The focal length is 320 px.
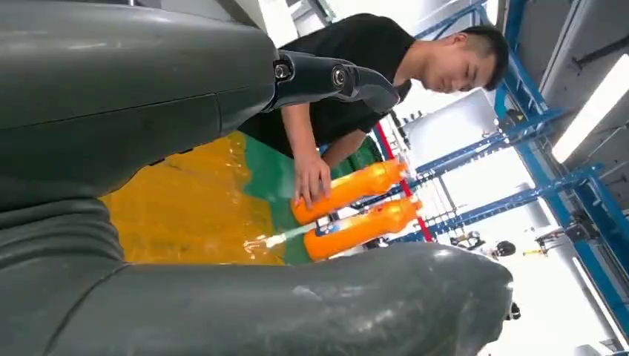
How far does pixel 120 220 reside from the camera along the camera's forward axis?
36.0cm

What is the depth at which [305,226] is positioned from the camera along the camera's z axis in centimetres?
79.7

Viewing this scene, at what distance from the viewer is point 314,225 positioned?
2.662ft

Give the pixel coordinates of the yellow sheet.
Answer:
(185, 215)

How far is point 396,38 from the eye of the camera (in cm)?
84.9

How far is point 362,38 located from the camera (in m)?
0.837

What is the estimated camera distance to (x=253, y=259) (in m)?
0.560
